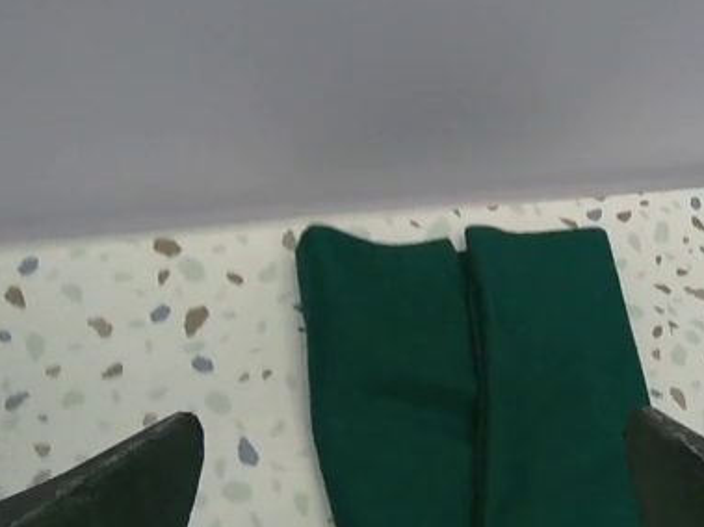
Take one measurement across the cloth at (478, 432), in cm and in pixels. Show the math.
True size: about 26.1 cm
Endpoints: (320, 468), (645, 396)
Size in the image = sqrt((645 - 320)^2 + (468 - 396)^2) = 333 px
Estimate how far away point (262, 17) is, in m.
0.419
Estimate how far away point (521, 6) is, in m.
0.468
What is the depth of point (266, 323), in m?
0.554
